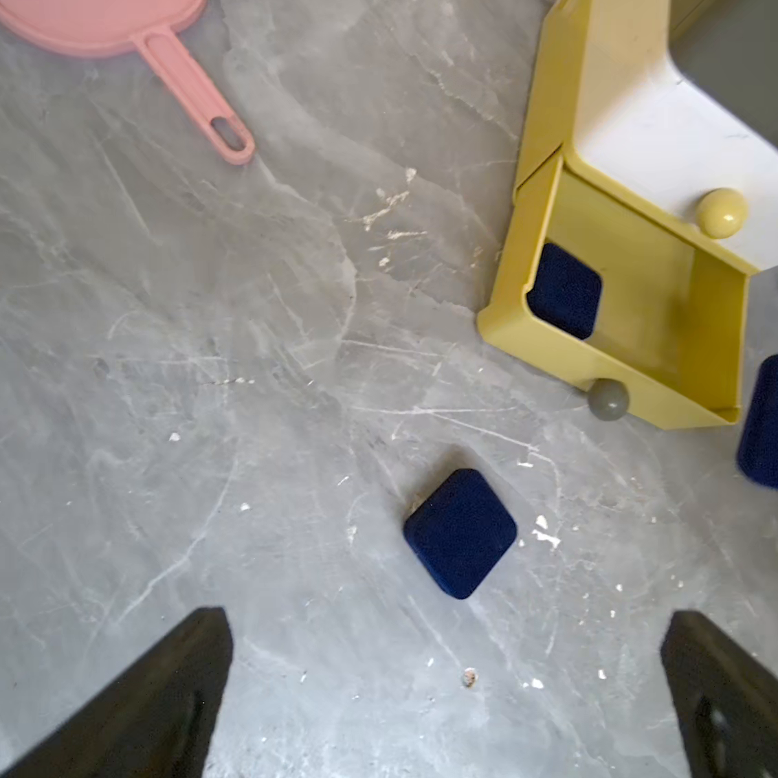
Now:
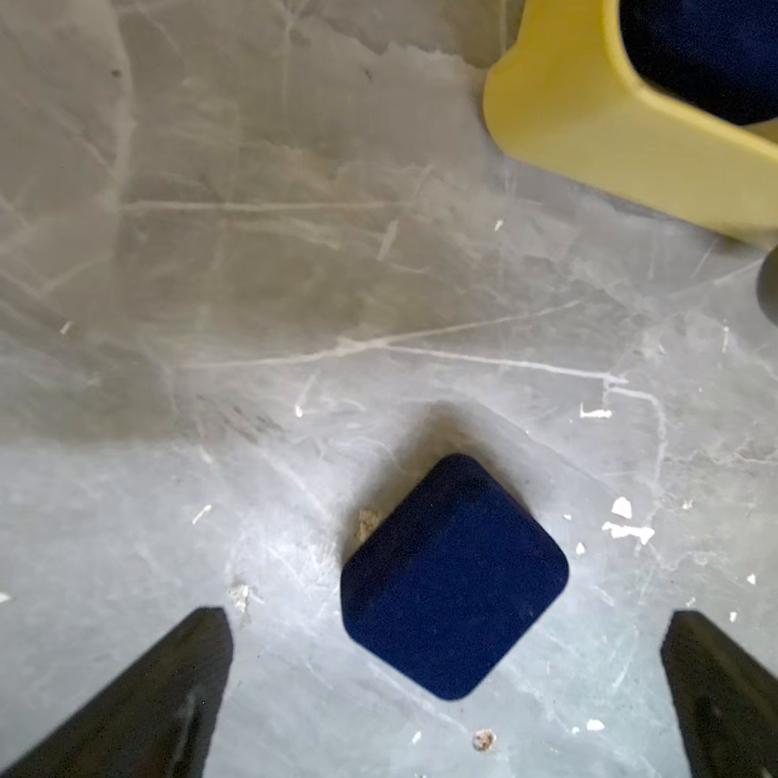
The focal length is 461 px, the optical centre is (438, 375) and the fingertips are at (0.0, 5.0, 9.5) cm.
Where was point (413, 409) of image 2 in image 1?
[442, 445]
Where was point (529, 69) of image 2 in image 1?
[497, 312]
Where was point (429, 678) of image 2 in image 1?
[450, 577]
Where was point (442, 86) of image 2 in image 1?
[461, 316]
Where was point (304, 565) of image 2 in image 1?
[385, 521]
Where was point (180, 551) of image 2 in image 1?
[330, 499]
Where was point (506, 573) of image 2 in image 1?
[488, 521]
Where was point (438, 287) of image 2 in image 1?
[456, 391]
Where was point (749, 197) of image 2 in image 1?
[579, 365]
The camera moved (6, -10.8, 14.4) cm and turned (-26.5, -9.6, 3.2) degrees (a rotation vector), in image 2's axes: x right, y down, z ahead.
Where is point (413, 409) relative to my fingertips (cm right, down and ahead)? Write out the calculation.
Same point in image 1: (442, 445)
Lens distortion: small
Corrected for the turn = (442, 445) rotated by (26.5, 9.6, -3.2) degrees = (521, 223)
Shift in y = 223 - 409 = -186 px
Pixels from centre = 223 - 375 = -152 px
Depth = (focal length * move down - pixels from centre * move ahead) / shift = (461 * (-10.8) - (-152) * 14.4) / (-186) = (-4978.8 - (-2188.8)) / (-186) = -2790 / (-186) = 15.0 cm
Right of the camera = (x - centre x) * depth / focal length = (413 - 438) * 15.0 / 461 = -0.8 cm
Down from the camera = (y - centre y) * depth / focal length = (409 - 375) * 15.0 / 461 = 1.1 cm
Offset = (right, down, depth) - fingertips = (-0.8, 1.1, 15.0) - (0.0, 5.0, 9.5) = (-0.8, -3.9, 5.5) cm
Between the fingers? no
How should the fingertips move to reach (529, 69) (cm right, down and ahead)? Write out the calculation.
Same point in image 1: (497, 312)
Lens distortion: small
Corrected for the turn = (497, 312) rotated by (26.5, 9.6, -3.2) degrees = (589, 45)
Shift in x = 589 - 529 = 60 px
Pixels from centre = 589 - 438 = 151 px
Depth = (focal length * move right - pixels from centre * move ahead) / shift = (461 * 6 - 151 * 14.4) / 60 = (2766 - 2174.4) / 60 = 591.6 / 60 = 9.9 cm
Right of the camera: about 2.0 cm
Down from the camera: about -6.1 cm
Offset = (right, down, depth) - fingertips = (2.0, -6.1, 9.9) - (0.0, 5.0, 9.5) = (2.0, -11.1, 0.4) cm
Between the fingers? no
